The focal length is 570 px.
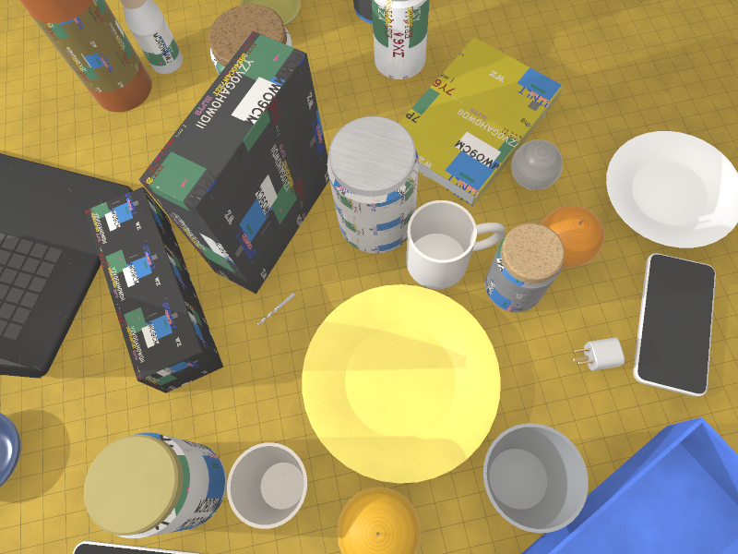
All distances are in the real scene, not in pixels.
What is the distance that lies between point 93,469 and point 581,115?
65.1cm

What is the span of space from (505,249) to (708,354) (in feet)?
0.821

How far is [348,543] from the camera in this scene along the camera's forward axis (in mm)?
491

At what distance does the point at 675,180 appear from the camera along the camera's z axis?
0.664 metres

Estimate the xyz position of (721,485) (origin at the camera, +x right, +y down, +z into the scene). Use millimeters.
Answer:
(337, 199, 542)

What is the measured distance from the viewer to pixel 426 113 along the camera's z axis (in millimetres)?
688

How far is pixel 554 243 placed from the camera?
535 mm

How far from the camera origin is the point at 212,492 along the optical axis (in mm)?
523

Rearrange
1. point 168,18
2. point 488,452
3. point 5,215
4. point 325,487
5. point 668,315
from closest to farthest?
point 488,452, point 325,487, point 668,315, point 5,215, point 168,18

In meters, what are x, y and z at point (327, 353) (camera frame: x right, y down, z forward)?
(-0.044, 0.081, 0.601)

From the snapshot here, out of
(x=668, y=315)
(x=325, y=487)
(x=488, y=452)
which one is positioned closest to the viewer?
(x=488, y=452)

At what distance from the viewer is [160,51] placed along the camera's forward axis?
72.3cm

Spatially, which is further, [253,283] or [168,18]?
[168,18]

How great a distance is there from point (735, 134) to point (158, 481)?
0.735m

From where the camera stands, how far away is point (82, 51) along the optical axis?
638 millimetres

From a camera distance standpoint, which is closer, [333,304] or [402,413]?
[402,413]

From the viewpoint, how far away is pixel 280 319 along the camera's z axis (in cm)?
62.9

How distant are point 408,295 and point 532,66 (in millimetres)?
359

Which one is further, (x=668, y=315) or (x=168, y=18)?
(x=168, y=18)

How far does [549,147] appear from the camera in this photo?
62.8 centimetres

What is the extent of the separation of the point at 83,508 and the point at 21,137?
0.472 meters

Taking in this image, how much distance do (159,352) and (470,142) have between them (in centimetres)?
41.6

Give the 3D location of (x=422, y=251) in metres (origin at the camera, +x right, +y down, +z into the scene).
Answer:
(0.061, -0.029, 0.646)
